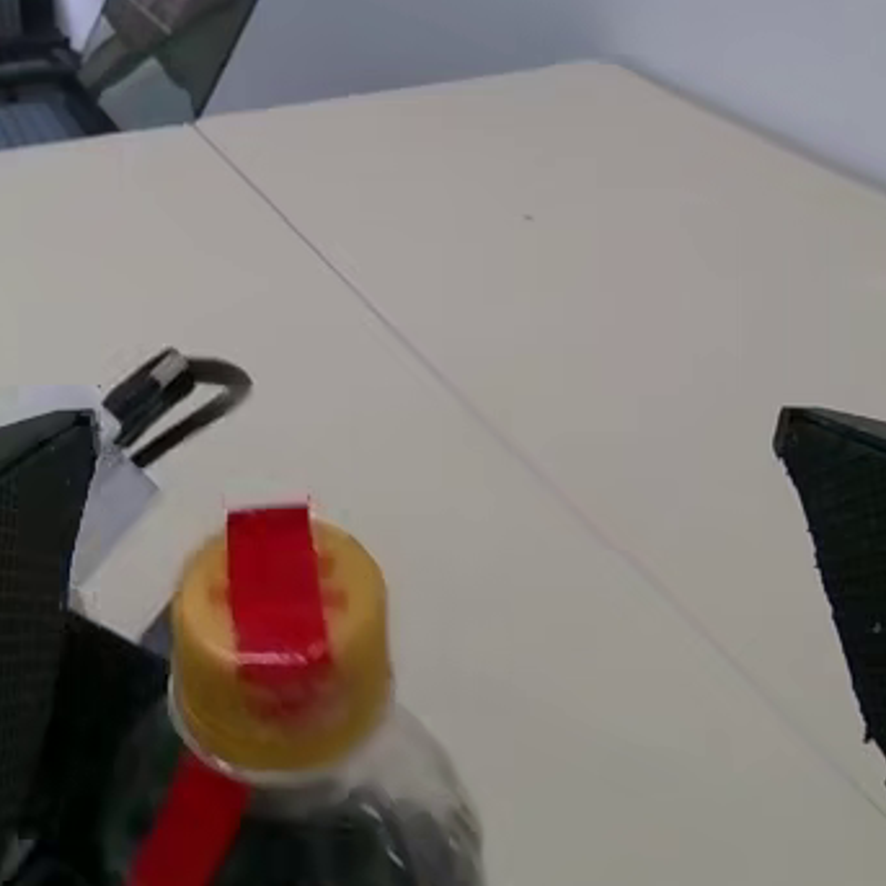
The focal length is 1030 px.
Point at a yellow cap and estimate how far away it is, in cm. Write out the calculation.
Location: (288, 706)
Opposite edges: (174, 645), (386, 645)
Span in the image = 386 - 174 = 212 px
Real span ≈ 2.7 cm
Distance from the camera = focal length · real span / span in the image = 1030 · 2.7 / 212 = 13.1 cm
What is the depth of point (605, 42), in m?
0.833
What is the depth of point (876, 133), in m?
0.657
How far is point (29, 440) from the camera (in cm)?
8.9
